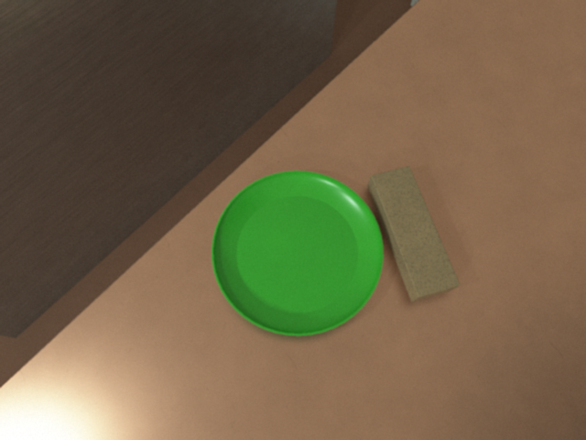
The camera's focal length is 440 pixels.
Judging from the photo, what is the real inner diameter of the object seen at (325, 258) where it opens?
22 cm
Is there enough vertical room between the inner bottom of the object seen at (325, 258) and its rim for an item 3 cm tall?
nope
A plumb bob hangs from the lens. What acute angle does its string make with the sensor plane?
69 deg
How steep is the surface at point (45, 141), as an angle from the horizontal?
90 deg
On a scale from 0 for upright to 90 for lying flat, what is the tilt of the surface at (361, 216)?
59 deg
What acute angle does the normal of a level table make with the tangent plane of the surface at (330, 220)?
90 deg
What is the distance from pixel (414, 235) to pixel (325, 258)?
12 cm
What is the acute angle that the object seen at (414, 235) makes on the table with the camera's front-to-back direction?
16 deg
